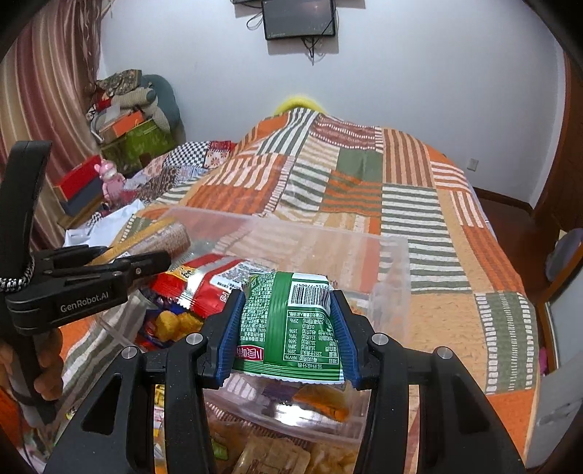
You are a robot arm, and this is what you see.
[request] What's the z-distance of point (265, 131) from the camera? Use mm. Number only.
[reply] 640
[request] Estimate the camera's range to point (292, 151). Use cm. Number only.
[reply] 46.3
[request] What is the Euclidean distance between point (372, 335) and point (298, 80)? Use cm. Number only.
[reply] 143.4
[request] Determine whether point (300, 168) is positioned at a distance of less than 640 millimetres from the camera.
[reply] Yep.
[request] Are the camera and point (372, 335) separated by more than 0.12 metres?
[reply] Nope.
